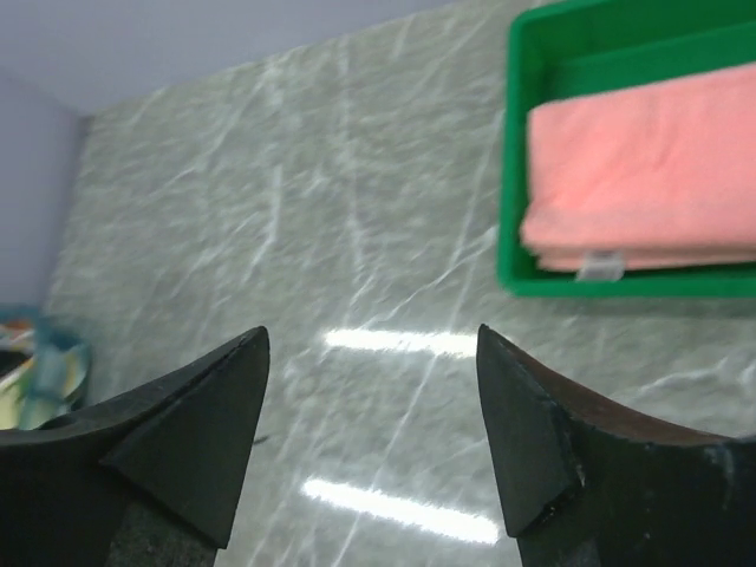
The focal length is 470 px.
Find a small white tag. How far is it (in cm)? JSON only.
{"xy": [603, 266], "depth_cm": 34.1}
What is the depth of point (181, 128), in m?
0.686
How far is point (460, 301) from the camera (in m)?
0.426
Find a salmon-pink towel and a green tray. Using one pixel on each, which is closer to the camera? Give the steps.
Salmon-pink towel: pixel (644, 170), depth ~ 33.9 cm
Green tray: pixel (573, 47), depth ~ 40.6 cm
Comparison: 33.9 < 40.6
Closer to the camera: salmon-pink towel
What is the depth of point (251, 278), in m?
0.553
